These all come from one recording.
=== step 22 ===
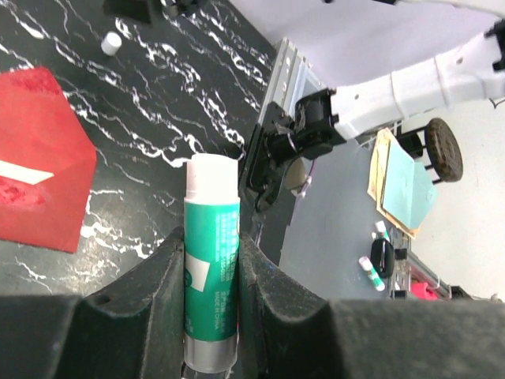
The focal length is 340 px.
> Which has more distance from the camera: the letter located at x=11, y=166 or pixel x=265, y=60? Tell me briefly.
Pixel x=265, y=60, by depth.
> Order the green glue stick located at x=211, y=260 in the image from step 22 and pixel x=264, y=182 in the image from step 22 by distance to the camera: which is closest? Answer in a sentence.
Pretty sure it's the green glue stick located at x=211, y=260 in the image from step 22.
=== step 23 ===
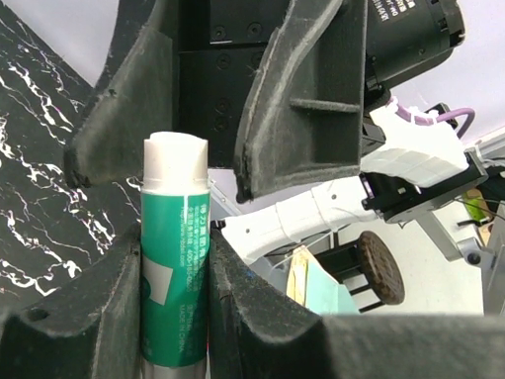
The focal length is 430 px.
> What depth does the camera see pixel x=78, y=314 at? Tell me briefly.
About 72 mm from the camera.
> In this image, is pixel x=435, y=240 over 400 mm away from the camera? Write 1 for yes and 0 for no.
1
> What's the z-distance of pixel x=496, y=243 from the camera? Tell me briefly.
Around 968 mm.
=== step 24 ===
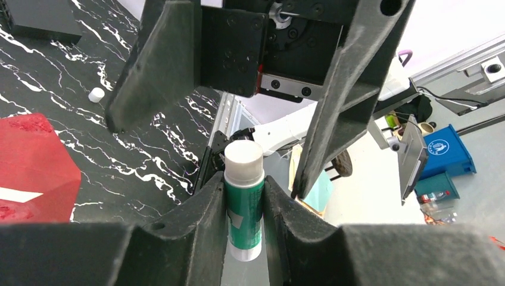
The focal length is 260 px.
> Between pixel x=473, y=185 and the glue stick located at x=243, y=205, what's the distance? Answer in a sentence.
I get 2816 mm.
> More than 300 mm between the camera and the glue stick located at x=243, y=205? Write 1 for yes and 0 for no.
0
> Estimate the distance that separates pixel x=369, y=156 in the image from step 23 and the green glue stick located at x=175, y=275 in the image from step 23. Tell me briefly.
306 mm
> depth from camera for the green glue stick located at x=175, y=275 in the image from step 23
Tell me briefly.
About 113 mm.
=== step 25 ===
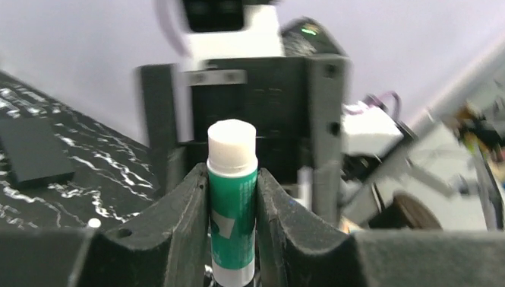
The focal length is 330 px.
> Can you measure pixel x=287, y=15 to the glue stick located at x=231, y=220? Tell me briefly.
Roughly 644 mm in a straight line.
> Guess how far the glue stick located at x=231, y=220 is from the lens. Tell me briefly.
Somewhere near 127 mm.
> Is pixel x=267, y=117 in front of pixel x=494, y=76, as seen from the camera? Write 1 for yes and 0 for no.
1
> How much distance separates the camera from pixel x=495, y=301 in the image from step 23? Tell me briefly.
Around 834 mm.
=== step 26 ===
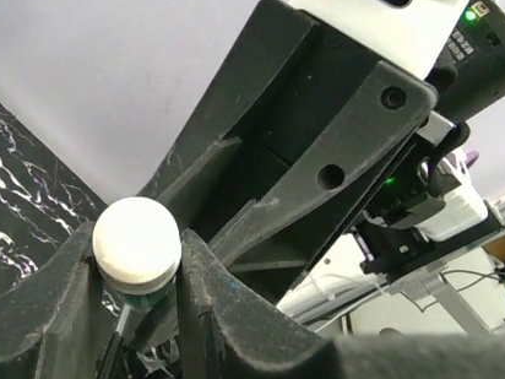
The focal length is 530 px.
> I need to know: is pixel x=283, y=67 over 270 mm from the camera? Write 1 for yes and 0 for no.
0
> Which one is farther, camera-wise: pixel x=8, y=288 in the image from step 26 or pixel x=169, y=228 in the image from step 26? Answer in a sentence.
It's pixel x=8, y=288 in the image from step 26.
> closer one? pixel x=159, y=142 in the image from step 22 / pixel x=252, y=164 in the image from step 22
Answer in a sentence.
Pretty sure it's pixel x=159, y=142 in the image from step 22.
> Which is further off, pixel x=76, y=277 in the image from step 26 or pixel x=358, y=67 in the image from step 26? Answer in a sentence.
My answer is pixel x=358, y=67 in the image from step 26.
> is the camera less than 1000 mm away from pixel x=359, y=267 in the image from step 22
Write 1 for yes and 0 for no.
1
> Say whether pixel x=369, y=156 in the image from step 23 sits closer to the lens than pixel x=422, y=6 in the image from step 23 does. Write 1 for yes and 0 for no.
0
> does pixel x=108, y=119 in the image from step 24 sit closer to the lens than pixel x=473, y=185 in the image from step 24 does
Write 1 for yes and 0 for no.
1
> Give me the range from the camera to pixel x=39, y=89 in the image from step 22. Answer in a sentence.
The depth is 354 mm.
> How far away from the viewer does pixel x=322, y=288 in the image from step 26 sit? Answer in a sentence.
That's 587 mm.
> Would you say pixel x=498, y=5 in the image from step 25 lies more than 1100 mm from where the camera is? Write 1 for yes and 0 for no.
0
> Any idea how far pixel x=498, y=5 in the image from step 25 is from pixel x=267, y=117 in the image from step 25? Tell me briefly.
730 mm
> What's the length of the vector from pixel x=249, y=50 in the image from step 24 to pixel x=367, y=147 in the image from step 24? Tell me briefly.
Close to 2969 mm.
